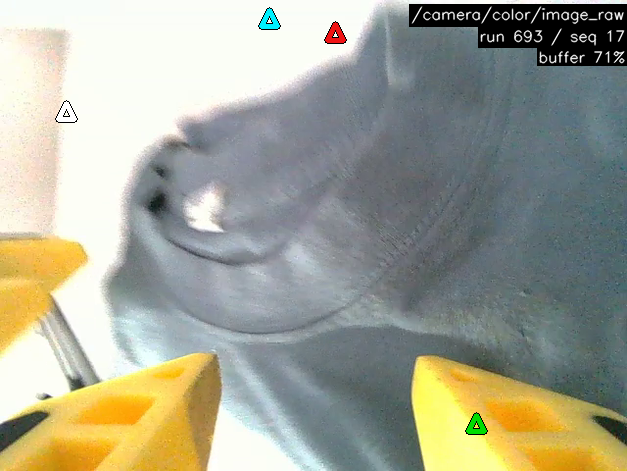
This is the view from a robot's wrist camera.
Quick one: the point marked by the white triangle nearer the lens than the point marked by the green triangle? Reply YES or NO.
NO
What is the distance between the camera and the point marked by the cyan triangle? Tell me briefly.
Roughly 21.3 cm.
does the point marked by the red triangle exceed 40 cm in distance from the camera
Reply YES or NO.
NO
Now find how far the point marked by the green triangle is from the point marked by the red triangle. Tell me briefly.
Around 17.2 cm, point to point.
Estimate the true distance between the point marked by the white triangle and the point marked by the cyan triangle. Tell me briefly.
Straight line: 43.9 cm.
